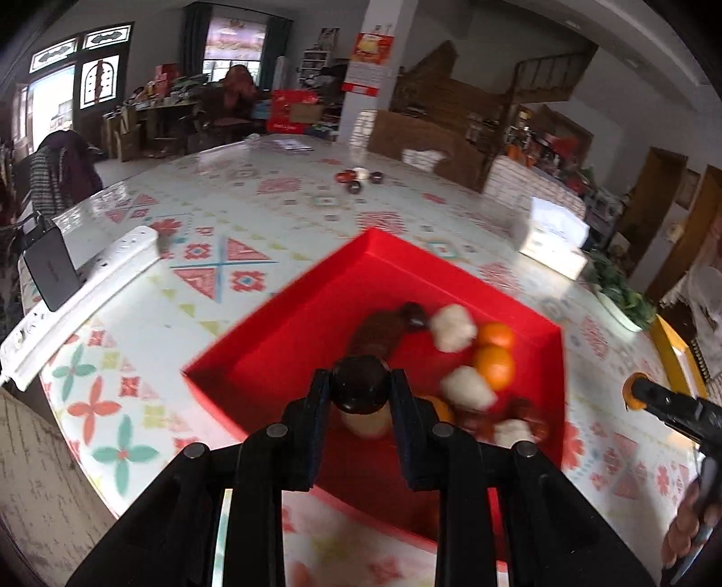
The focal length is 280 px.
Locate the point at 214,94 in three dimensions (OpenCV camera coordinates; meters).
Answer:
(-1.708, -2.461, 2.221)

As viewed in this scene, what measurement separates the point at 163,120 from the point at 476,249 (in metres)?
4.259

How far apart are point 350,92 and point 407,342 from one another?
8.894ft

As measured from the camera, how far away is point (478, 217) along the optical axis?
506 millimetres

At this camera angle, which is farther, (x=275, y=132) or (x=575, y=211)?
(x=275, y=132)

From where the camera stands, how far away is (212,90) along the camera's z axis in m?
2.162

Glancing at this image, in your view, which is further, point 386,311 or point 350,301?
point 350,301

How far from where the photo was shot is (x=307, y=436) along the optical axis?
75 millimetres

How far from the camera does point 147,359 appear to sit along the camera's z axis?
0.158m

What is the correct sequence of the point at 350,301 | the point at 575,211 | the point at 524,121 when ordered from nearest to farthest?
1. the point at 350,301
2. the point at 575,211
3. the point at 524,121

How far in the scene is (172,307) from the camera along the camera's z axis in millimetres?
197

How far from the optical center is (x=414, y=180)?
584 millimetres

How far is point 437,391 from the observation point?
0.192 m

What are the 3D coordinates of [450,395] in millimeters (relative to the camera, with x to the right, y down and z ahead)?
(61, 62, 175)

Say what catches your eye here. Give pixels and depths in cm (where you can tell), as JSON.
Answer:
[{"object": "red tray", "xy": [289, 325], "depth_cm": 20.9}, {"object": "dark purple-brown round fruit", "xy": [359, 384], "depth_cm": 10.7}, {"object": "white box", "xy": [557, 239], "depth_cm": 39.0}, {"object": "dark charger", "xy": [49, 267]}, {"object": "white power strip", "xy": [81, 297]}, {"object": "yellow tray", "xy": [677, 356]}]

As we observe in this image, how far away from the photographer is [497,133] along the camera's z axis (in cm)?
227.1

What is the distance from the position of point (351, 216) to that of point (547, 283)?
0.330 m

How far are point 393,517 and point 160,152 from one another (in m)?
4.119
